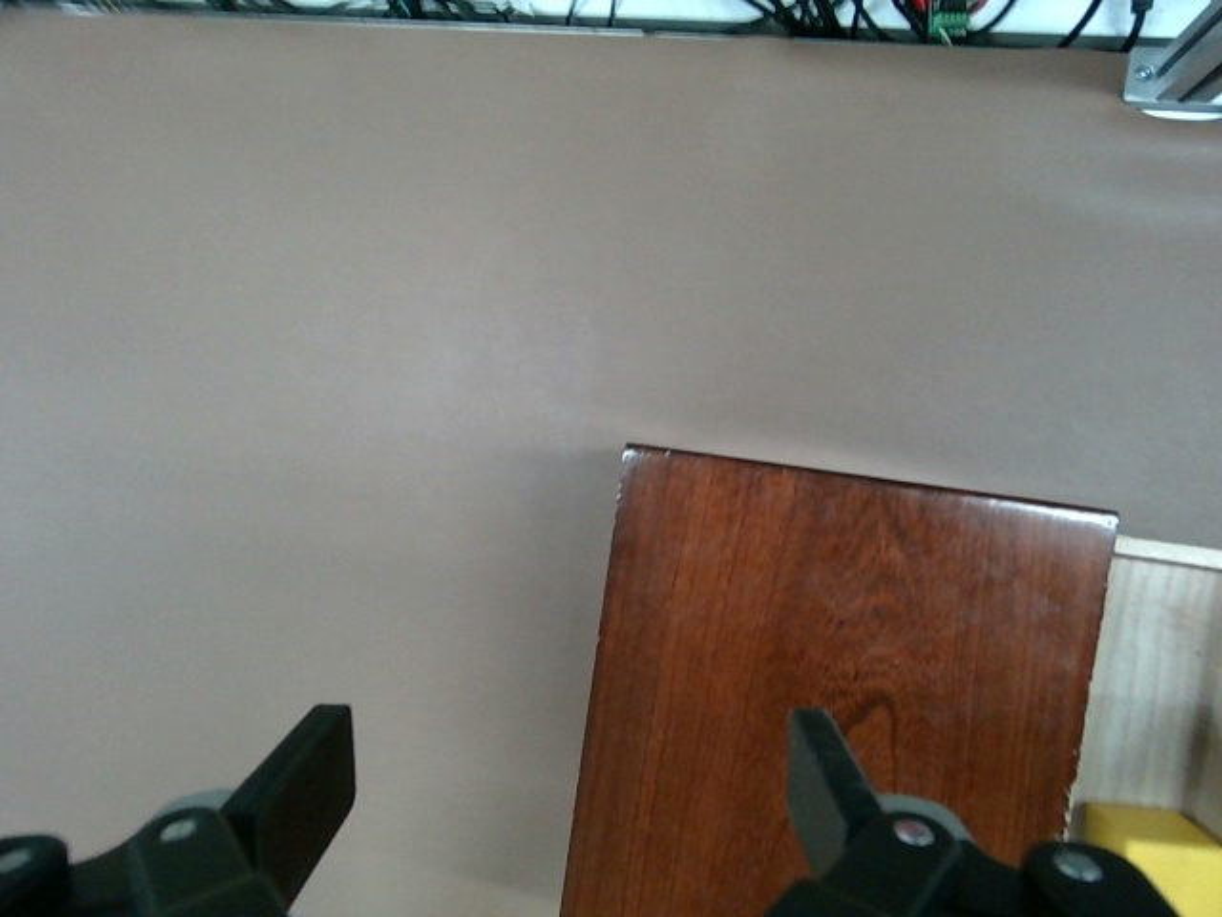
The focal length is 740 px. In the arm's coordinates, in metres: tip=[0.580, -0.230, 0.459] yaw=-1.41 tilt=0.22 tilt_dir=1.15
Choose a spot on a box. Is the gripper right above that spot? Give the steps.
Box: at (839, 688)
Where the gripper would land: (684, 591)
Gap right in the picture ~ 0.082 m
Gap up in the picture ~ -0.053 m
Picture right, in the arm's axes = (cos(yaw), sin(yaw)) = (cos(-1.41), sin(-1.41)) = (0.160, -0.987)
Picture up, in the arm's axes = (-sin(yaw), cos(yaw)) = (0.987, 0.160)
Move = gap right * picture right + gap up * picture up = 0.082 * (0.160, -0.987) + (-0.053) * (0.987, 0.160) = (-0.039, -0.089) m
New position = tip + move = (0.580, -0.230) + (-0.039, -0.089) = (0.541, -0.319) m
Length of the move = sqrt((-0.039)**2 + (-0.089)**2) = 0.097 m
Lined up (within 0.02 m)? 0.097 >= 0.02, so no
